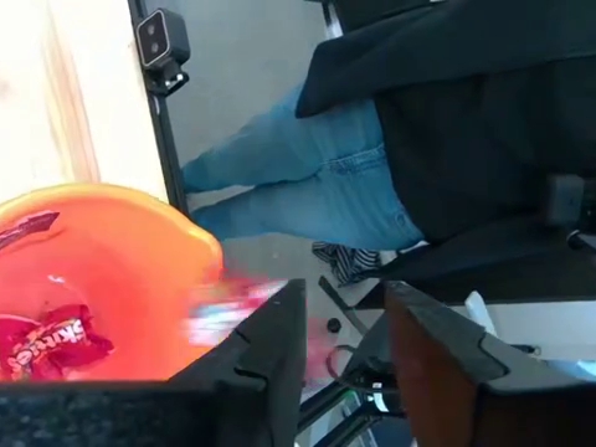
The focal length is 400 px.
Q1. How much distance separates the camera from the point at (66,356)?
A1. 30.5 centimetres from the camera.

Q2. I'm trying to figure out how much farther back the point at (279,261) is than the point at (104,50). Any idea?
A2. 130.4 centimetres more distance.

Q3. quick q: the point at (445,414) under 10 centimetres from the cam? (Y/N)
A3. Y

